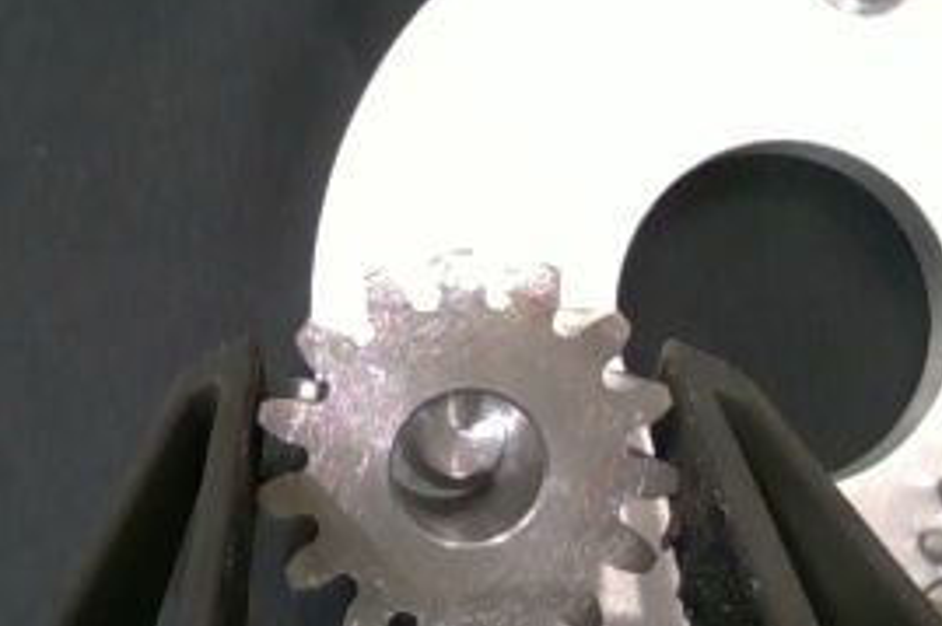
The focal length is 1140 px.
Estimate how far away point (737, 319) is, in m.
0.174
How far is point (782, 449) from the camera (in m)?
0.103
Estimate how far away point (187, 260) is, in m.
0.171
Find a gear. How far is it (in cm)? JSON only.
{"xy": [527, 396], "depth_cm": 10.9}
